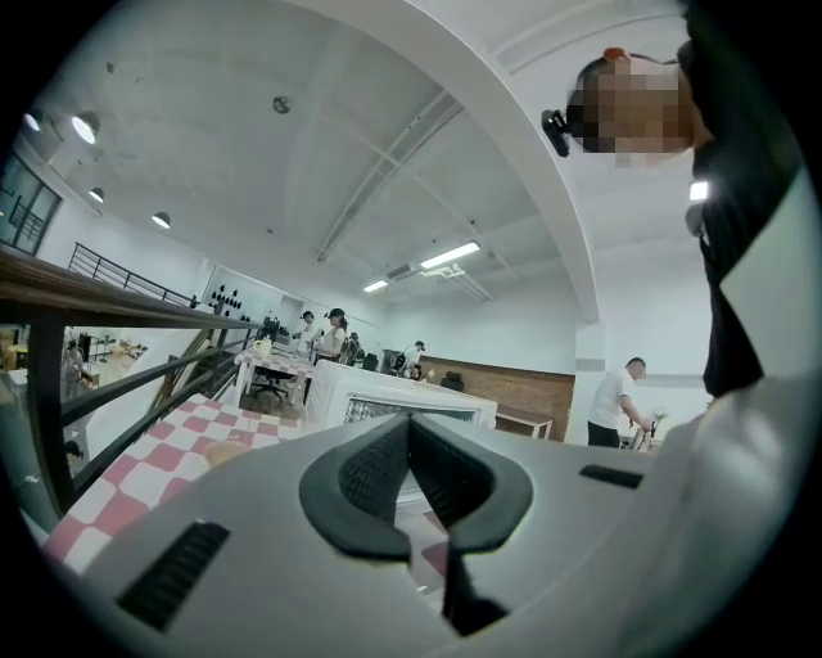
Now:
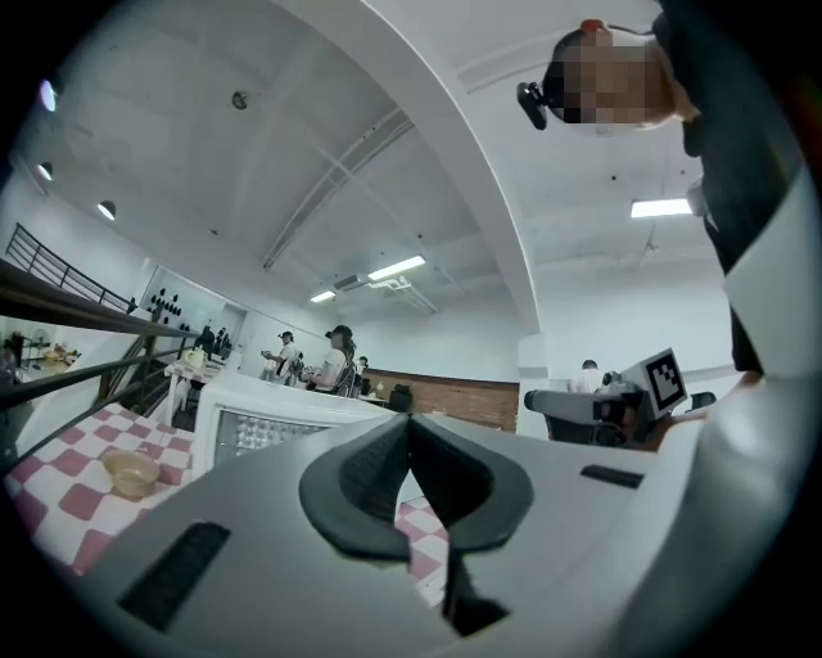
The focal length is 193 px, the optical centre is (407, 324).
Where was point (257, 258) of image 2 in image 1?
[311, 253]
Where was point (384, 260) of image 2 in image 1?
[436, 248]
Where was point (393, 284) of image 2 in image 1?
[446, 272]
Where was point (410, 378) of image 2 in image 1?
[462, 366]
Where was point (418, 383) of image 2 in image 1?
[470, 371]
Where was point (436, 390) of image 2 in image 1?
[488, 379]
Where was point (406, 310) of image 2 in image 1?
[459, 297]
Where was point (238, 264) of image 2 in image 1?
[293, 258]
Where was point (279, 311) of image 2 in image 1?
[334, 301]
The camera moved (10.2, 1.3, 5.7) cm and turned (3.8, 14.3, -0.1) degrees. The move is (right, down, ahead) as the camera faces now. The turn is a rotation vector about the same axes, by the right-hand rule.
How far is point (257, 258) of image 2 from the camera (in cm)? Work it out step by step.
Match in image 1: (311, 253)
Lens distortion: too large to triangulate
Depth by eye ≈ 461.2 cm
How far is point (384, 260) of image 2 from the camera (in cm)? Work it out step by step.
Match in image 1: (436, 248)
Lens distortion: small
Without the rotation = (436, 248) rotated by (-3.8, -14.3, 0.1) degrees = (388, 263)
Shift in x = 388 - 384 = 4 px, too small to triangulate
Depth by eye ≈ 389.0 cm
